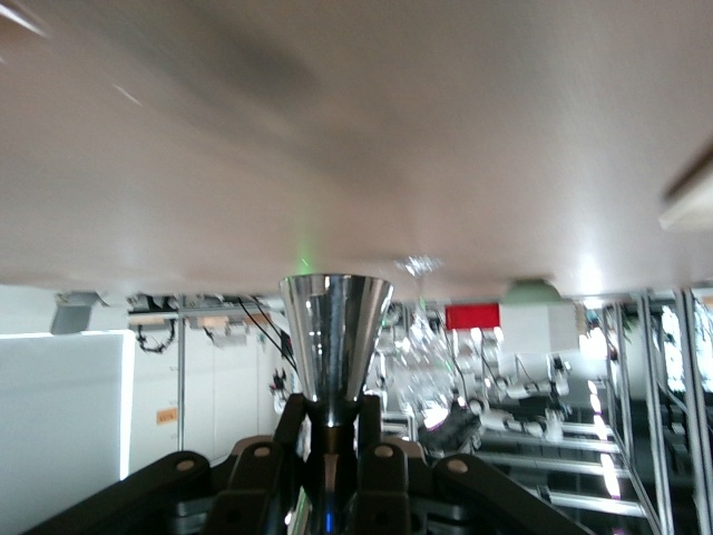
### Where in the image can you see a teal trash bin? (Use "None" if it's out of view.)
None

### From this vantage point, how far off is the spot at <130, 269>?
0.539 meters

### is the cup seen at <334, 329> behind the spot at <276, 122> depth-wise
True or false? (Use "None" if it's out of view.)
false

